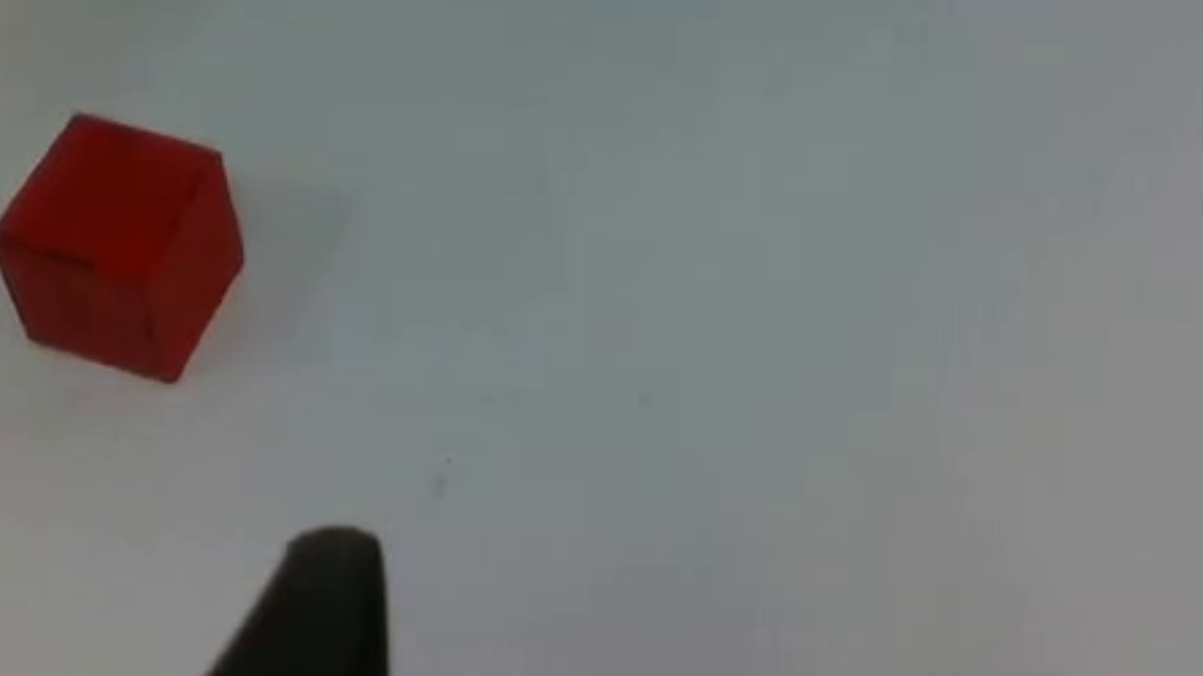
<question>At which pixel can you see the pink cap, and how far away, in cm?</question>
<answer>Pink cap not found.</answer>
